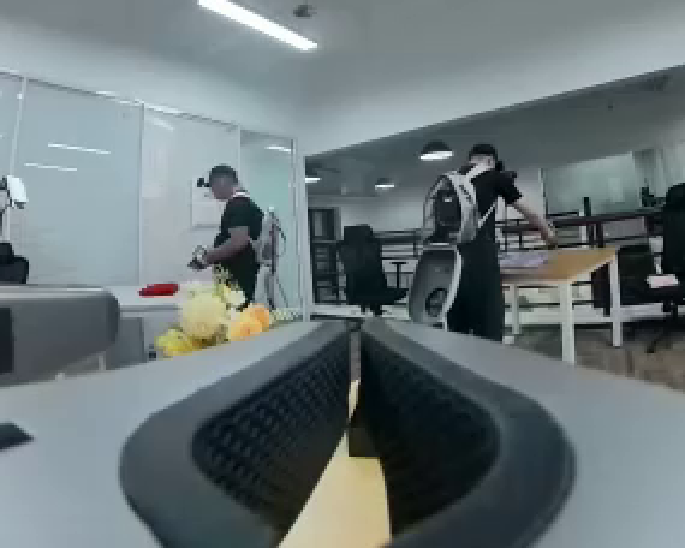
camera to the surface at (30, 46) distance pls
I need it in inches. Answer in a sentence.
Along the camera's viewing axis, the surface at (30, 46) is 83.6in out.
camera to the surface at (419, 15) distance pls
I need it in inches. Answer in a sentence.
Along the camera's viewing axis, the surface at (419, 15) is 132.3in out.
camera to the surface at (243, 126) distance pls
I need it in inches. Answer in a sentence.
Along the camera's viewing axis, the surface at (243, 126) is 150.8in out.
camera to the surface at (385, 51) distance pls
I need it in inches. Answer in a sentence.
Along the camera's viewing axis, the surface at (385, 51) is 146.1in out.
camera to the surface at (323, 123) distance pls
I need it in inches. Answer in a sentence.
Along the camera's viewing axis, the surface at (323, 123) is 174.8in out.
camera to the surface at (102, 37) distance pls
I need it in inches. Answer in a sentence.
Along the camera's viewing axis, the surface at (102, 37) is 100.6in out.
